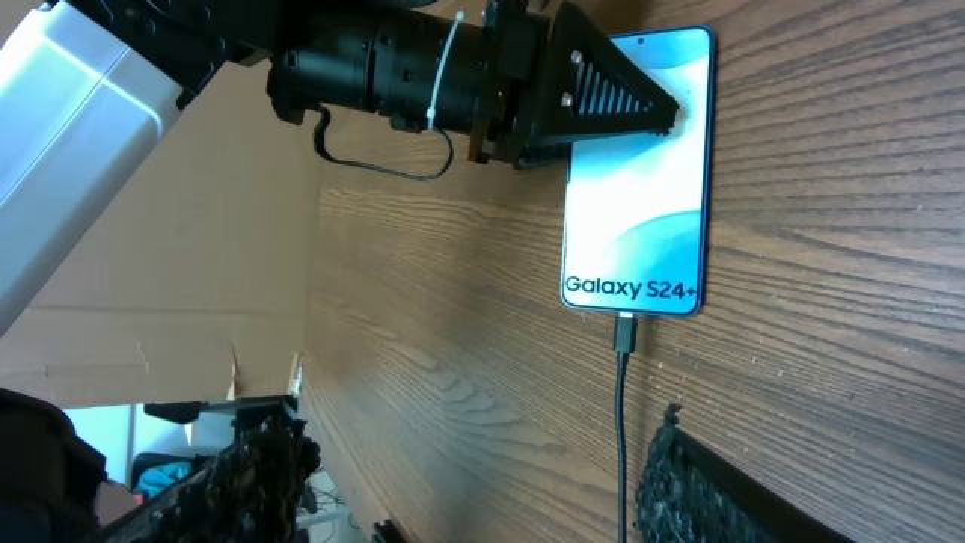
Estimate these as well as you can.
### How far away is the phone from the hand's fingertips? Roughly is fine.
23 centimetres.

